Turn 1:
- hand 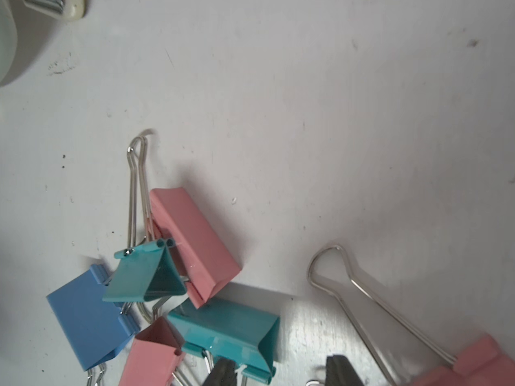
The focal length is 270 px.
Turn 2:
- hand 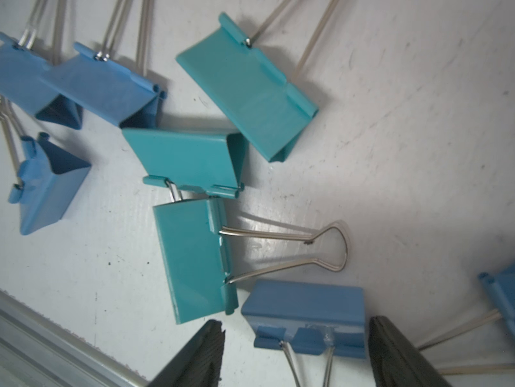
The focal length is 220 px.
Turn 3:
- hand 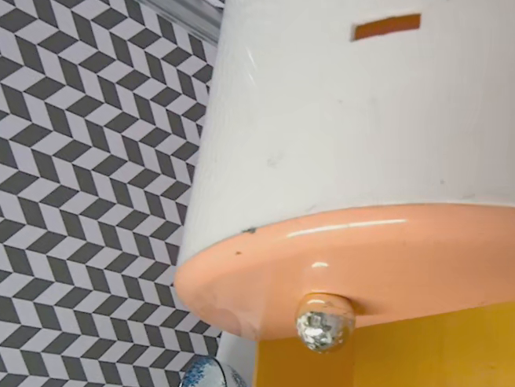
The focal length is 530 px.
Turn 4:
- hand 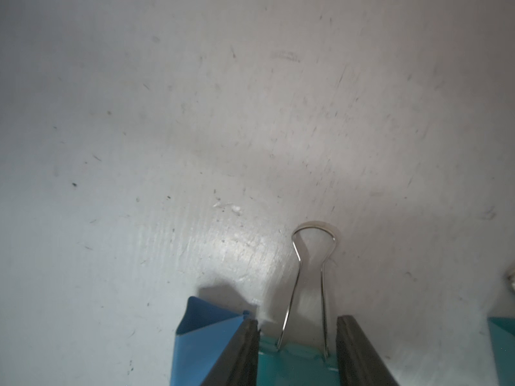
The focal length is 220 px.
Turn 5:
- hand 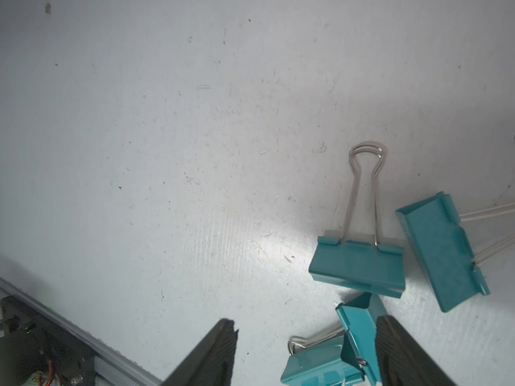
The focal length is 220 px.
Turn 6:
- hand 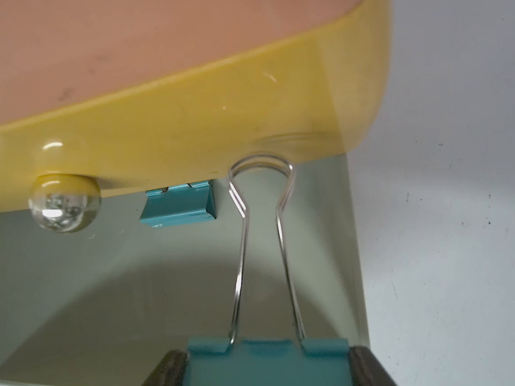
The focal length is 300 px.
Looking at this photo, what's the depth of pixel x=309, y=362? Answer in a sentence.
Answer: I'd say 8.1cm.
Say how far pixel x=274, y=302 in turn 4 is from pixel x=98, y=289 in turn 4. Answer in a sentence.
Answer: My estimate is 9.9cm.
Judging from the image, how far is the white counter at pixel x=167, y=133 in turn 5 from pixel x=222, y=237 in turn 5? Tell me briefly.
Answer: About 8.7cm.
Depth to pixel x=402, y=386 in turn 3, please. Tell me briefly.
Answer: Looks like 27.9cm.
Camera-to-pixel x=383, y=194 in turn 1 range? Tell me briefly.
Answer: About 9.4cm from the camera.
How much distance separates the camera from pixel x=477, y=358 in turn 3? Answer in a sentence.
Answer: Pixel x=477, y=358 in turn 3 sits about 24.5cm away.
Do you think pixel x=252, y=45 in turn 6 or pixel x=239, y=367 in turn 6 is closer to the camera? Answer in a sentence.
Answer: It's pixel x=252, y=45 in turn 6.
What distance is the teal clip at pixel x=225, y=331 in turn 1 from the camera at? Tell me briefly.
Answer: 10.9cm or so.
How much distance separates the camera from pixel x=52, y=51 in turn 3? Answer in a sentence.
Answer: That's 63.9cm.
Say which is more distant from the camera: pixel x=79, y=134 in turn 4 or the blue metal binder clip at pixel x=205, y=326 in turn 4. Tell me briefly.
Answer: Pixel x=79, y=134 in turn 4, I'd say.
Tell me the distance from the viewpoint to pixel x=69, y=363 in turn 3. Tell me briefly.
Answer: Depth: 64.7cm.
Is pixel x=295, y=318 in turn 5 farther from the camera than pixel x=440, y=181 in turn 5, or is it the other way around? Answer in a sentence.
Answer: Pixel x=295, y=318 in turn 5 lies farther out.
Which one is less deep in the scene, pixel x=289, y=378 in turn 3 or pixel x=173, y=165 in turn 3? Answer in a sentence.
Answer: Pretty sure it's pixel x=289, y=378 in turn 3.
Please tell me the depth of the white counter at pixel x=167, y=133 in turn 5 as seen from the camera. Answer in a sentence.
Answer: I'd say 17.9cm.
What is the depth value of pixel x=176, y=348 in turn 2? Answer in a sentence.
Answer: The depth is 12.5cm.
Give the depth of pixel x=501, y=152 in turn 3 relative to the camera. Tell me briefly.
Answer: Looks like 13.6cm.
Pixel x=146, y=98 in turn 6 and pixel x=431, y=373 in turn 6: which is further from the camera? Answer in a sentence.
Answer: Pixel x=431, y=373 in turn 6 is further.
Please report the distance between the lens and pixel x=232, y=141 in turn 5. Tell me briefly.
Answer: 15.4cm or so.
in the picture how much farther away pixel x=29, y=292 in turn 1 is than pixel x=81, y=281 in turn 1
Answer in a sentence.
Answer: Pixel x=29, y=292 in turn 1 is farther by 5.4cm.
